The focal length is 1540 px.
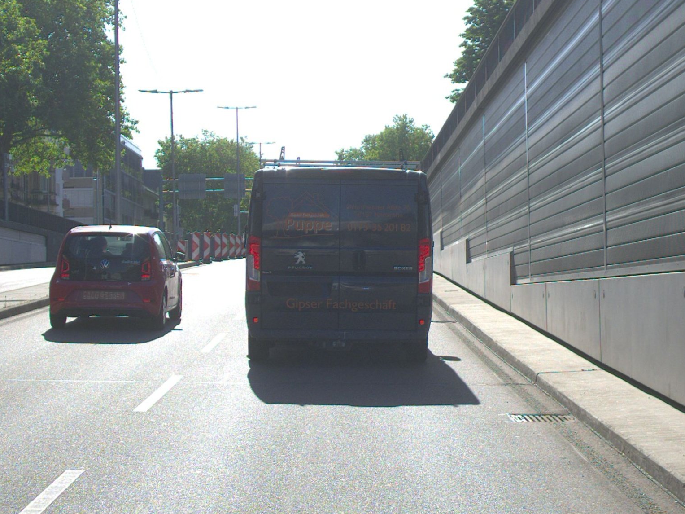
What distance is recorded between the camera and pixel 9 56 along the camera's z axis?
238ft

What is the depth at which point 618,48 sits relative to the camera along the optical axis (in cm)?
1468

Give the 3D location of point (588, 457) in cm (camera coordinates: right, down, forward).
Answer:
(166, 134, 1037)

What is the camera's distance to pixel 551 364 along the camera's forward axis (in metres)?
16.0

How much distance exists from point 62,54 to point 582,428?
68452 millimetres

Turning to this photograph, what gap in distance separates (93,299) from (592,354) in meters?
7.46

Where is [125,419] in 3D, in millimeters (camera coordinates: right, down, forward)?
(-1717, 1277, 12197)

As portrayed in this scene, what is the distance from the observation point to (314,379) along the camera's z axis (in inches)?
609

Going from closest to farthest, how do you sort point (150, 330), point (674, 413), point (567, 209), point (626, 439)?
1. point (626, 439)
2. point (674, 413)
3. point (567, 209)
4. point (150, 330)

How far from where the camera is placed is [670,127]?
40.3ft

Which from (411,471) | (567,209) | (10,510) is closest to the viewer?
(10,510)

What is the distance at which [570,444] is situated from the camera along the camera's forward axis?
1100 centimetres

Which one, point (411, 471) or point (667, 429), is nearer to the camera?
point (411, 471)

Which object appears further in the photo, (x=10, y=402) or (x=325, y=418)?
(x=10, y=402)

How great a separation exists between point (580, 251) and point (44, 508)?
10102 millimetres

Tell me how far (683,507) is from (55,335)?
44.4ft

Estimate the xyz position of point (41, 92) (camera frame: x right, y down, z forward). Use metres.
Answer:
(-14.56, -7.92, 74.49)

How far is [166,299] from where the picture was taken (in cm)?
2102

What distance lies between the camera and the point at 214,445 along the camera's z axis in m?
10.9

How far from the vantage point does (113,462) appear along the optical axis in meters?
10.1

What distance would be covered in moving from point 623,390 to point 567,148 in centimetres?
545

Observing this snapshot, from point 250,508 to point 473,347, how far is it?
11.7m

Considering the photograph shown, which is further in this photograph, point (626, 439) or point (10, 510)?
point (626, 439)
